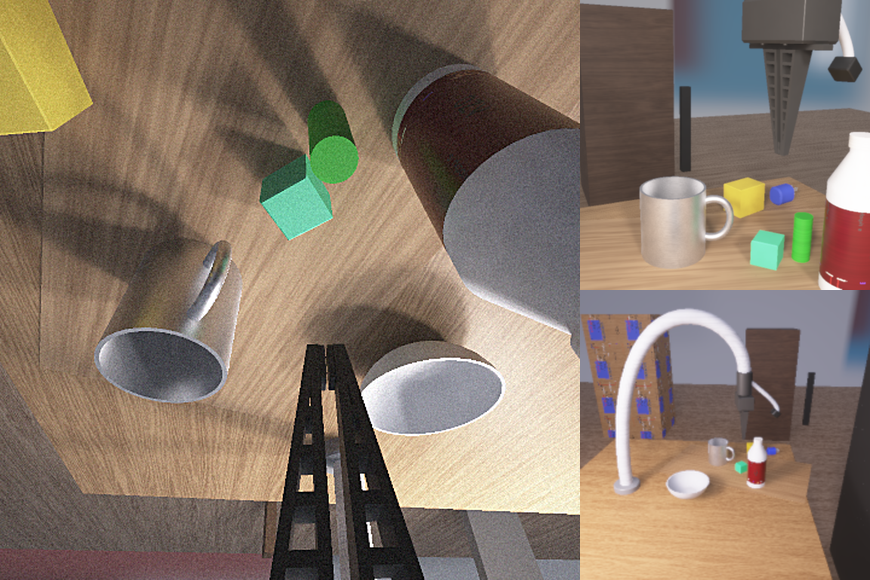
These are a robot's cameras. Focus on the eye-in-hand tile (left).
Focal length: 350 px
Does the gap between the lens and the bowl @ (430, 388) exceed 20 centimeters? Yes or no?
yes
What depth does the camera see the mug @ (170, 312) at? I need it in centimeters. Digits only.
22.1
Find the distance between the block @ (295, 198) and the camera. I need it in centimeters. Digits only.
21.4
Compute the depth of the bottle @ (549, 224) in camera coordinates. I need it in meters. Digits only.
0.101
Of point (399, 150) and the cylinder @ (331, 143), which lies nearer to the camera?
cylinder @ (331, 143)
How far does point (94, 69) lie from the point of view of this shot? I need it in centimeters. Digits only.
20.1
